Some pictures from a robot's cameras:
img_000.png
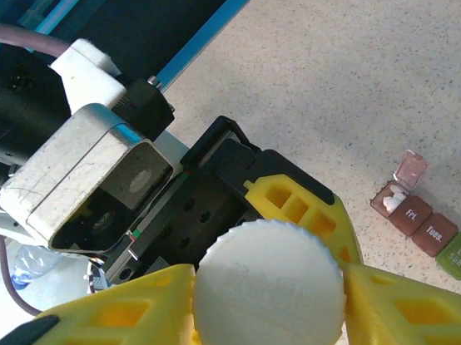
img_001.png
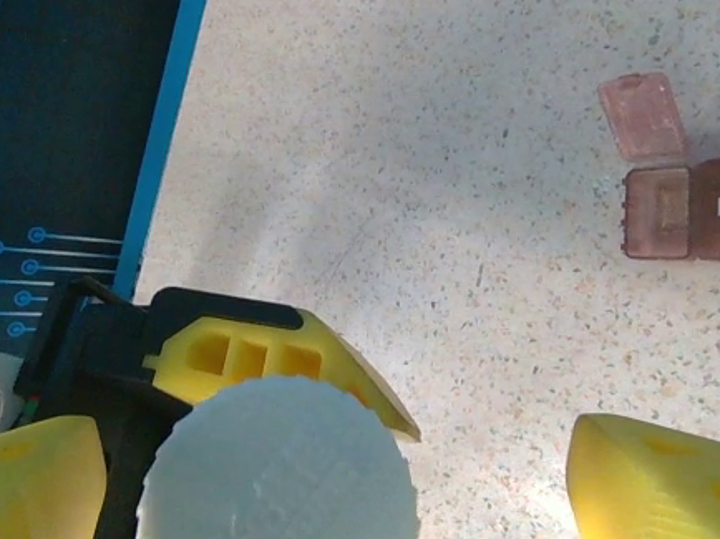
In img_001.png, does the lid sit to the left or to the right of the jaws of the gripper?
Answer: right
